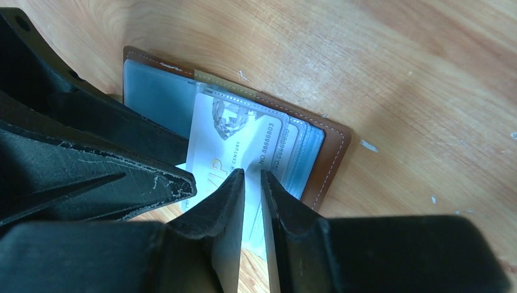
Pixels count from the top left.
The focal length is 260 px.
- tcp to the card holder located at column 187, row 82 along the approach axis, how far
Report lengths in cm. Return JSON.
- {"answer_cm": 5.1}
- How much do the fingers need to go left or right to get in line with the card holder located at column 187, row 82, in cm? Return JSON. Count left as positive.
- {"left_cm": 3.6}
